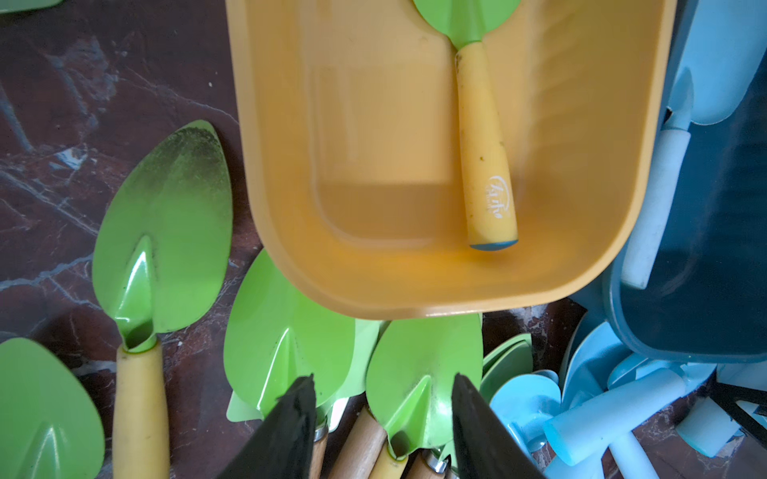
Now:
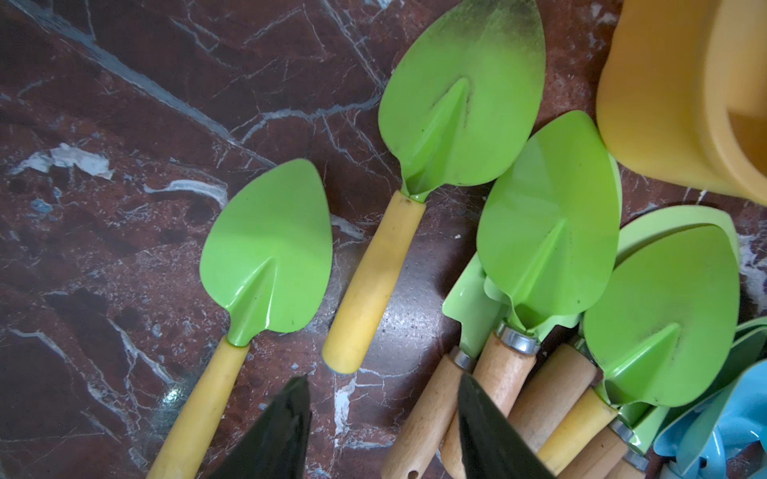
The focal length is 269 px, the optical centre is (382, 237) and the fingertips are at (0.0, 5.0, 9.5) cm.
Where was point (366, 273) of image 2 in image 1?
[118, 425]
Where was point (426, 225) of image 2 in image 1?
[199, 343]
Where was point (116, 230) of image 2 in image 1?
out of view
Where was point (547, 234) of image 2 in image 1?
[276, 345]
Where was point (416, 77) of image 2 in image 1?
[111, 238]
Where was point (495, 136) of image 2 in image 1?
[191, 280]
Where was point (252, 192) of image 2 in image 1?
out of view
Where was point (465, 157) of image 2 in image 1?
[166, 306]
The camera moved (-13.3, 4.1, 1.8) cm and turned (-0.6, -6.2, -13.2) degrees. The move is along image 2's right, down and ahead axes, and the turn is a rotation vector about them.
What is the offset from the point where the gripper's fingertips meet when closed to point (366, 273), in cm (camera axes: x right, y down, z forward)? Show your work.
Match in image 1: (118, 425)
Lens distortion: small
Corrected for the turn = (118, 425) rotated by (0.6, 6.2, 13.2) degrees = (140, 348)
Parallax in x = 140 - 366 = -226 px
Pixels from centre = 140 - 382 = -242 px
Depth = (focal length * move right - pixels from centre * move ahead) / parallax = (269 * (-13.3) - (-242) * 1.8) / (-226) = (-3577.7 - (-435.6)) / (-226) = -3142.1 / (-226) = 13.9 cm
Right of the camera ≈ -0.8 cm
Down from the camera ≈ 1.7 cm
Offset = (right, down, depth) - fingertips = (-0.8, 1.7, 13.9) - (0.0, 5.0, 9.5) = (-0.8, -3.3, 4.4) cm
Between the fingers? no
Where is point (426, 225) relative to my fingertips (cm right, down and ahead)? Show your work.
Match in image 1: (199, 343)
Lens distortion: small
Corrected for the turn = (199, 343) rotated by (0.6, 6.2, 13.2) degrees = (222, 295)
Parallax in x = 222 - 426 = -204 px
Pixels from centre = 222 - 382 = -160 px
Depth = (focal length * move right - pixels from centre * move ahead) / parallax = (269 * (-13.3) - (-160) * 1.8) / (-204) = (-3577.7 - (-288)) / (-204) = -3289.7 / (-204) = 16.1 cm
Right of the camera = (x - centre x) * depth / focal length = (426 - 382) * 16.1 / 269 = 2.6 cm
Down from the camera = (y - centre y) * depth / focal length = (225 - 237) * 16.1 / 269 = -0.7 cm
Offset = (right, down, depth) - fingertips = (2.6, -0.7, 16.1) - (0.0, 5.0, 9.5) = (2.6, -5.7, 6.6) cm
Between the fingers? no
